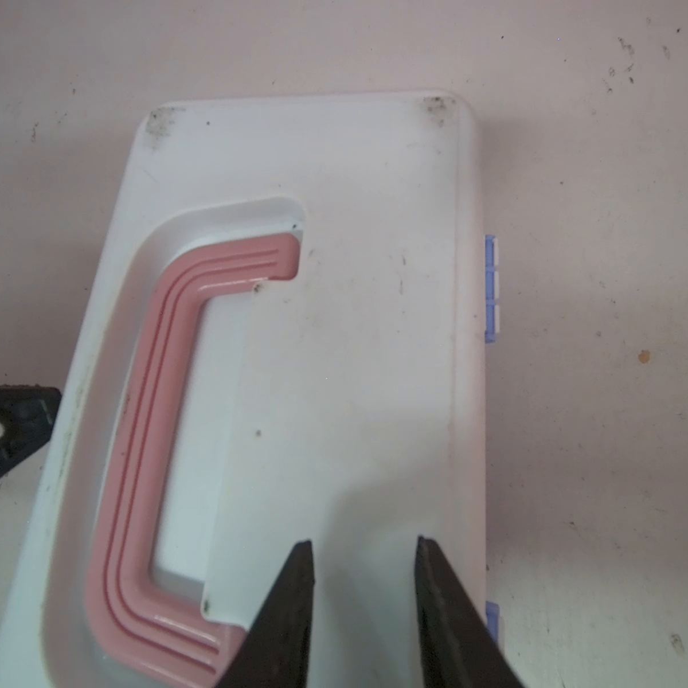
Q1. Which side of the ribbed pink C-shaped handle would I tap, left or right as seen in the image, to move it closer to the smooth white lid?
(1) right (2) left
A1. 2

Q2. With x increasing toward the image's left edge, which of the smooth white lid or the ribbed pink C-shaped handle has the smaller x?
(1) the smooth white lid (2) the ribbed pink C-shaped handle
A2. 1

